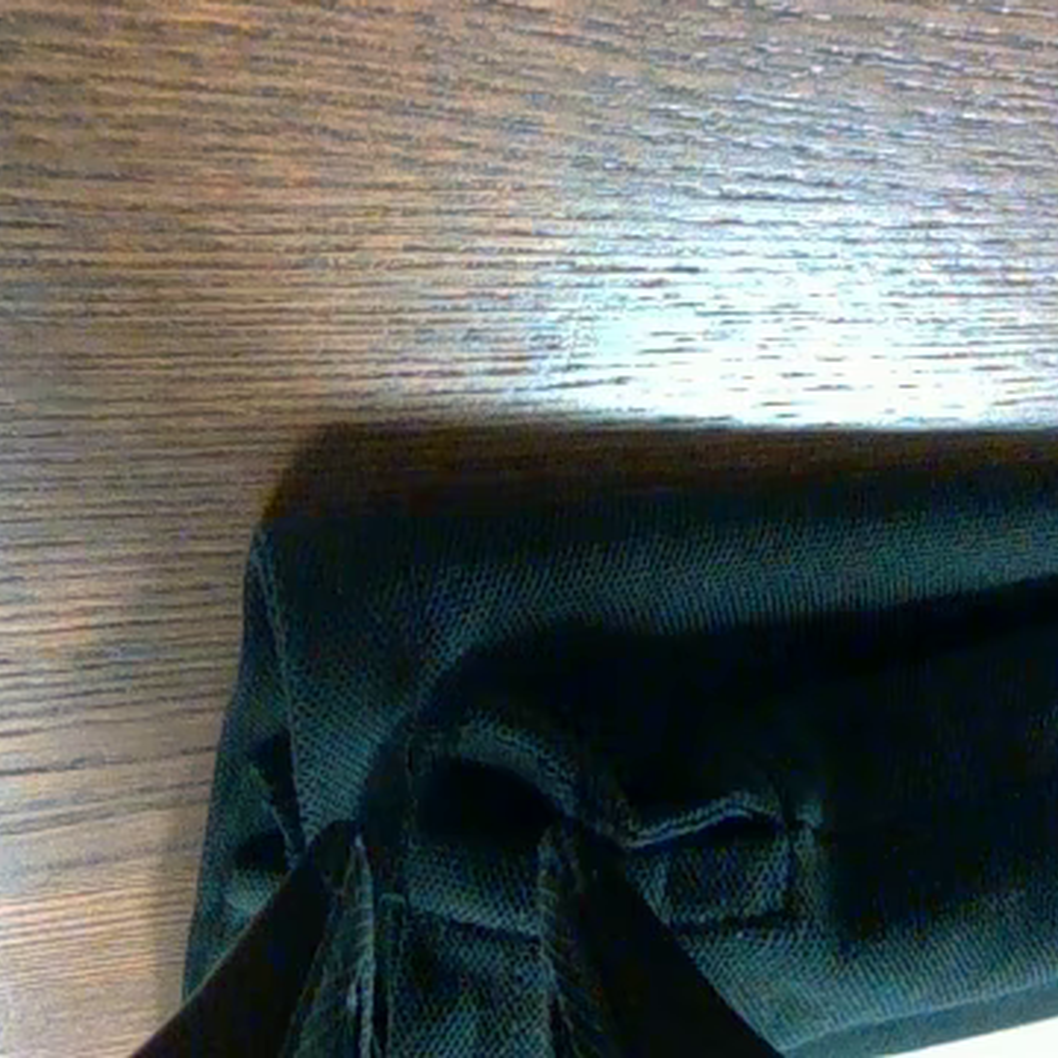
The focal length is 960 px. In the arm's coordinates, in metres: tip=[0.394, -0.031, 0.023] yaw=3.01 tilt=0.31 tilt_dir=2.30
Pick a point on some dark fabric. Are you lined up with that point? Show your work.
Dark fabric: pixel (953, 730)
Going straight down, the gripper lands at: (424, 743)
Error right in the image ≈ 0.076 m
Error up in the image ≈ -0.018 m
Image right, in the arm's axes = (cos(yaw), sin(yaw)) = (cos(3.01), sin(3.01)) = (-0.991, 0.131)
Image up, in the arm's axes = (-sin(yaw), cos(yaw)) = (-0.131, -0.991)
Move = error right · image right + error up · image up = 0.076 · (-0.991, 0.131) + (-0.018) · (-0.131, -0.991) = (-0.073, 0.028) m
New position = tip + move = (0.394, -0.031) + (-0.073, 0.028) = (0.321, -0.003) m
Distance to move = √((-0.073)² + 0.028²) = 0.078 m
Lined up (within 0.02 m)? 0.078 ≥ 0.02, so no
